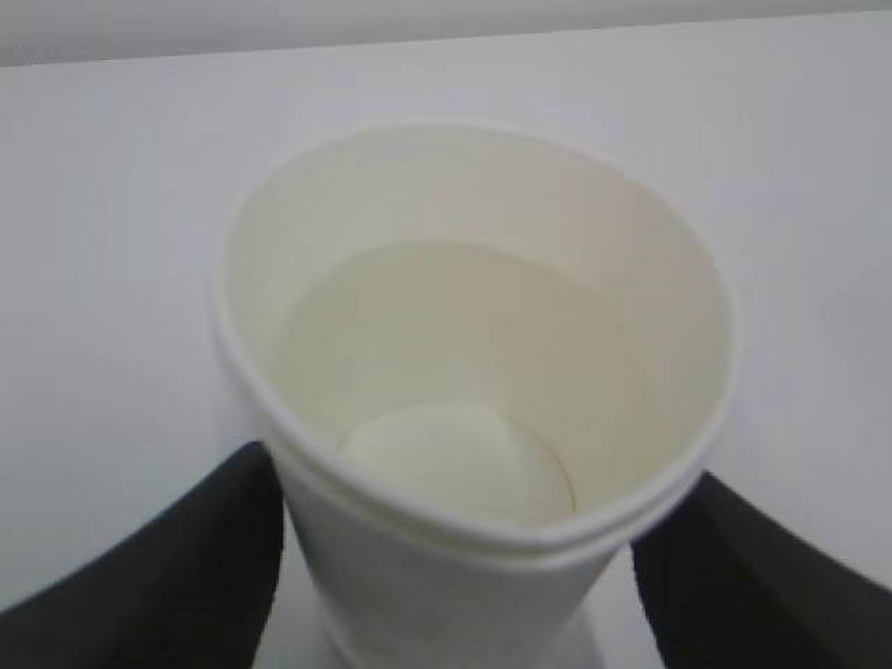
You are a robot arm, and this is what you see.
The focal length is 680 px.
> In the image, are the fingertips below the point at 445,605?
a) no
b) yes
a
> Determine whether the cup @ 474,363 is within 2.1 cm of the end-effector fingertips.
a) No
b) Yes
a
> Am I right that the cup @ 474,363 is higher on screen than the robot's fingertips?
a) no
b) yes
b
